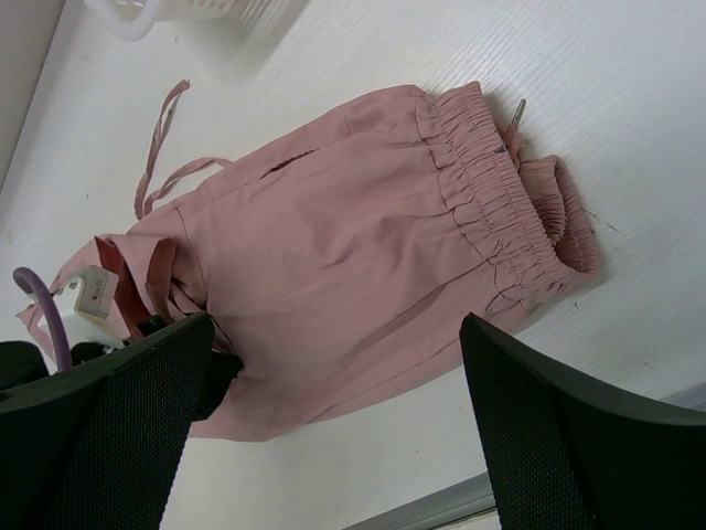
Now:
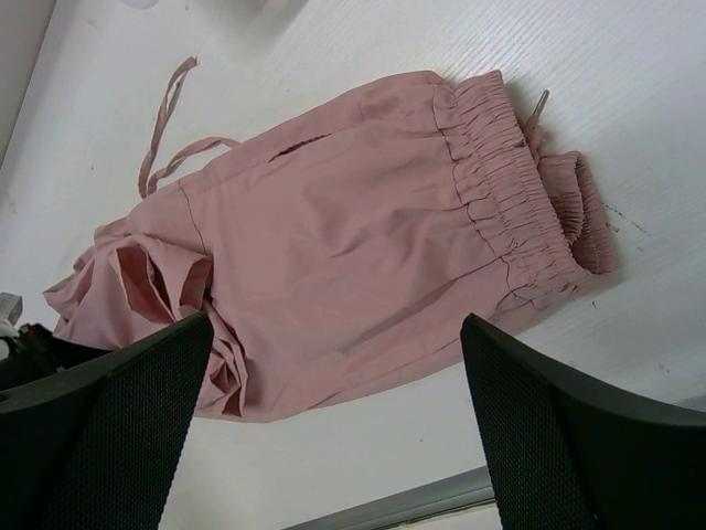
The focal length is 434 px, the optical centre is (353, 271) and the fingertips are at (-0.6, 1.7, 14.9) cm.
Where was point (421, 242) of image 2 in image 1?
[410, 249]
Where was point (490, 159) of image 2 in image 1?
[472, 165]
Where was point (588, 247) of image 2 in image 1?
[572, 248]
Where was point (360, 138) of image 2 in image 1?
[347, 151]
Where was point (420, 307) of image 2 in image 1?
[414, 314]
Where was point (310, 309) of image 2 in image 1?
[305, 321]
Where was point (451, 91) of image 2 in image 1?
[433, 102]
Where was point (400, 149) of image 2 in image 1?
[386, 160]
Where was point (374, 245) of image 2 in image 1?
[365, 254]
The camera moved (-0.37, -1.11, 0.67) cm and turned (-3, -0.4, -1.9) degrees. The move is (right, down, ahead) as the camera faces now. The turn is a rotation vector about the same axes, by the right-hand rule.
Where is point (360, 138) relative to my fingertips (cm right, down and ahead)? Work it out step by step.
In image 1: (347, 151)
Lens distortion: small
Without the rotation = (347, 151) rotated by (3, 0.4, 1.9) degrees = (354, 126)
Parallax in y = 126 - 138 = -12 px
Pixels from centre = 126 - 271 = -145 px
Depth = (focal length * move down - pixels from centre * move ahead) / parallax = (434 * (-1.11) - (-145) * 0.67) / (-12) = (-481.74 - (-97.15)) / (-12) = -384.59 / (-12) = 32.0 cm
Right of the camera = (x - centre x) * depth / focal length = (360 - 353) * 32.0 / 434 = 0.5 cm
Down from the camera = (y - centre y) * depth / focal length = (138 - 271) * 32.0 / 434 = -9.8 cm
From the fingertips = (right, down, depth) - fingertips = (0.5, -9.8, 32.0) - (-0.6, 1.7, 14.9) = (1.1, -11.5, 17.1) cm
Would closing now pinch that exact spot? no
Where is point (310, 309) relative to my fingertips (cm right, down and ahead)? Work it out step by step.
In image 1: (305, 321)
Lens distortion: small, but the point shifts too little to triangulate reliably
Estimated depth: about 37.5 cm
Right of the camera = (x - centre x) * depth / focal length = (310 - 353) * 37.5 / 434 = -3.7 cm
Down from the camera = (y - centre y) * depth / focal length = (309 - 271) * 37.5 / 434 = 3.3 cm
From the fingertips = (right, down, depth) - fingertips = (-3.7, 3.3, 37.5) - (-0.6, 1.7, 14.9) = (-3.1, 1.6, 22.6) cm
Would closing now pinch that exact spot? no
